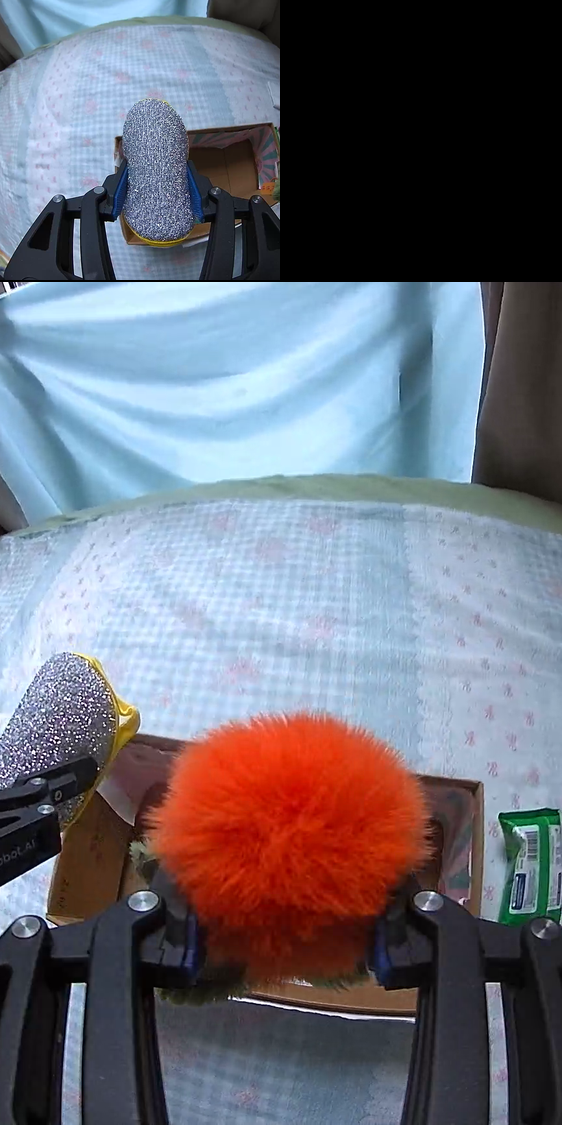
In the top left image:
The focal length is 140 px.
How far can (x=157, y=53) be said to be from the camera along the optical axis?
0.386 metres

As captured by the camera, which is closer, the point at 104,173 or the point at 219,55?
the point at 104,173

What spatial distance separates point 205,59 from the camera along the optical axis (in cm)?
36.6

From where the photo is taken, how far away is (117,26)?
44.3 centimetres

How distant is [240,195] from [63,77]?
2.014 ft

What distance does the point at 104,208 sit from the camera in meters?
0.073

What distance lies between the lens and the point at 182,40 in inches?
15.55

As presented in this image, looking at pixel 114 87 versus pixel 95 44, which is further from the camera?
pixel 95 44

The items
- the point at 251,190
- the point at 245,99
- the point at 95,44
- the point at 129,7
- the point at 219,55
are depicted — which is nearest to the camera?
the point at 251,190

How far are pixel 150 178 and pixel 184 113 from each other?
276 mm

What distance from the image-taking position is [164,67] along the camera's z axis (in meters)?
0.369

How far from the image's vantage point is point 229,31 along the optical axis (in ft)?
1.304

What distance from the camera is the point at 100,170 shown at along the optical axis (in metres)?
0.314

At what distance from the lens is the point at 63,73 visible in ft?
1.340

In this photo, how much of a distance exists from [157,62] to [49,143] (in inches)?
15.27

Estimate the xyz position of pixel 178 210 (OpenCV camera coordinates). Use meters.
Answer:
(0.022, 0.043, 0.077)

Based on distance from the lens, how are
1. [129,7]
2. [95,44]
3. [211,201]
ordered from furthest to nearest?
[129,7] > [95,44] > [211,201]

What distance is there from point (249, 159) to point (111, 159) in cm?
33.0

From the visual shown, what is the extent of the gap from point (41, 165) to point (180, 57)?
20.31 inches

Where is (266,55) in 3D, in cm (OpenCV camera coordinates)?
(53.7, -35.6, 35.2)

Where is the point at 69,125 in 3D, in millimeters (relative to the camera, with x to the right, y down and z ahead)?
(-191, -34, 353)

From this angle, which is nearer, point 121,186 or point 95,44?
point 121,186

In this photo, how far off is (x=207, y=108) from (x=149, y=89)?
15.8 cm
